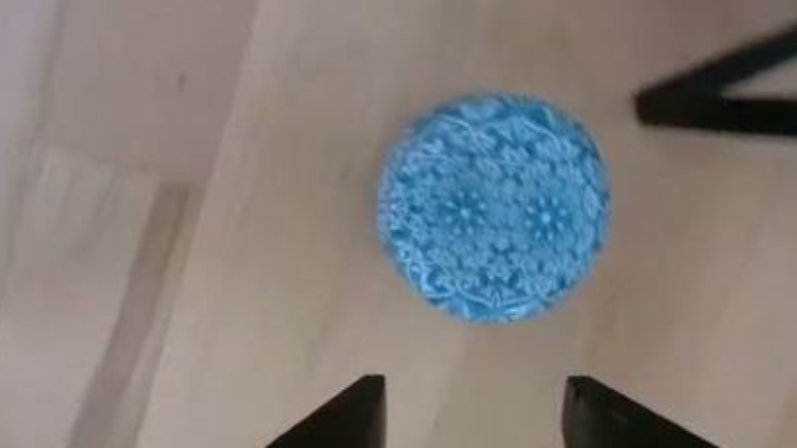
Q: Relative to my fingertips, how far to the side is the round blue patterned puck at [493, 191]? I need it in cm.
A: right by 1 cm
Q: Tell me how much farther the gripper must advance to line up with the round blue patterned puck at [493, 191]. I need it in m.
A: 0.07 m
